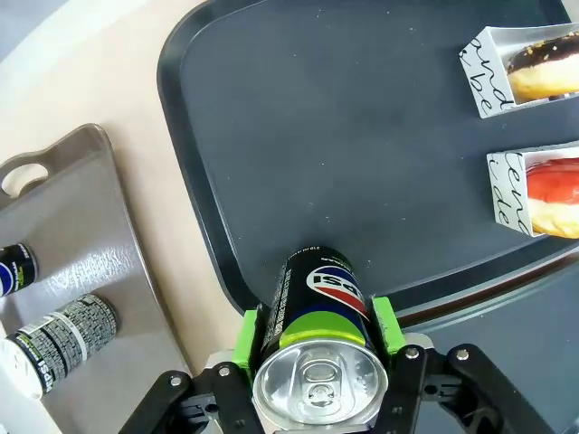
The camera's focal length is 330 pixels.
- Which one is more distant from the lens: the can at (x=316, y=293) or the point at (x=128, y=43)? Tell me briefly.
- The point at (x=128, y=43) is more distant.
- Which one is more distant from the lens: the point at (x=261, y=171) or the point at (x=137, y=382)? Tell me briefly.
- The point at (x=137, y=382) is more distant.
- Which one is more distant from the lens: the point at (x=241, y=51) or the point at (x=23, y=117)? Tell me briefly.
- The point at (x=23, y=117) is more distant.
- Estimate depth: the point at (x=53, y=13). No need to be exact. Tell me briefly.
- About 23 cm.
